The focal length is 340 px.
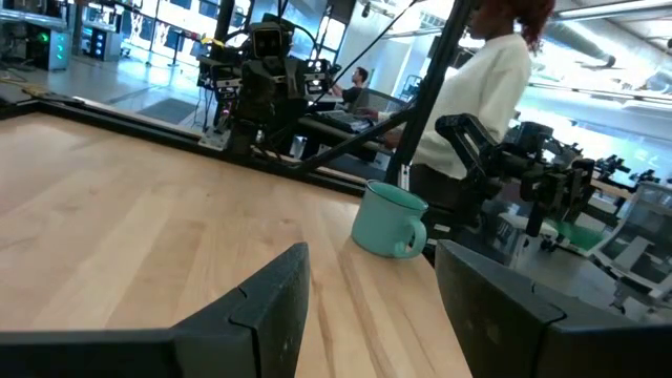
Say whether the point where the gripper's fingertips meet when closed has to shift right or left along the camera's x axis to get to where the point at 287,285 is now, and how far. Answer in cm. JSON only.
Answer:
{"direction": "left", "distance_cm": 2.2}

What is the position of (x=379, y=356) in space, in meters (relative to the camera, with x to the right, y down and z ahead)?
(0.040, 0.159, 0.327)

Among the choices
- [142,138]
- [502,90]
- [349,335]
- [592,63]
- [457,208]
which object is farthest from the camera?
[592,63]

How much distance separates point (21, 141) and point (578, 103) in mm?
5890

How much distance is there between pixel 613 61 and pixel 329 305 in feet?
18.869

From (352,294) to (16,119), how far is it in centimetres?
61.3

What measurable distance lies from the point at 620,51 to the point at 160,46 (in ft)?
20.095

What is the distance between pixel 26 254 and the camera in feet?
0.986

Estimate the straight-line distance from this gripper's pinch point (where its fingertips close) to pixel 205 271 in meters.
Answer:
0.304

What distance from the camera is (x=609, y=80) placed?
178.78 inches

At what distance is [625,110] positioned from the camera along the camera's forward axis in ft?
14.631

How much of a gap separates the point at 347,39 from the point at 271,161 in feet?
14.186

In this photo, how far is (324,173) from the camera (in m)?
0.808

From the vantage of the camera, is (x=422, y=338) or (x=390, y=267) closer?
(x=422, y=338)

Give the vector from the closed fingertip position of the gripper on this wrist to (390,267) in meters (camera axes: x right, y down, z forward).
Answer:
(0.067, 0.093, 0.402)

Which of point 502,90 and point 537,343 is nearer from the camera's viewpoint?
point 537,343

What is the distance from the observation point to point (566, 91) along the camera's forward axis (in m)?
4.846

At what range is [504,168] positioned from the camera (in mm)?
785

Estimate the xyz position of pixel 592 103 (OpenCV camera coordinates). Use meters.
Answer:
(3.539, -1.242, 4.679)

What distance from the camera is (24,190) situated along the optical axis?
1.265ft

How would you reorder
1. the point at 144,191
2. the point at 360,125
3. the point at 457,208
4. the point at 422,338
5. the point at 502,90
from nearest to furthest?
the point at 422,338
the point at 144,191
the point at 457,208
the point at 502,90
the point at 360,125

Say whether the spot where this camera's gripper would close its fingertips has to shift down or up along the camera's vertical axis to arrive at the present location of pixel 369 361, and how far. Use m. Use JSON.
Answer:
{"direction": "down", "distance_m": 0.140}

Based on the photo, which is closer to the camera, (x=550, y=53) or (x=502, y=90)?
(x=502, y=90)

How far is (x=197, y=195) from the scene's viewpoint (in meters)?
0.524

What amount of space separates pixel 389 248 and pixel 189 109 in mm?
4362

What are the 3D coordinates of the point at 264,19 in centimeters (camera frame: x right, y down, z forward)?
(-12.7, -29.5, 57.5)

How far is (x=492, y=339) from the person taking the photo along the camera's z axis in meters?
0.074
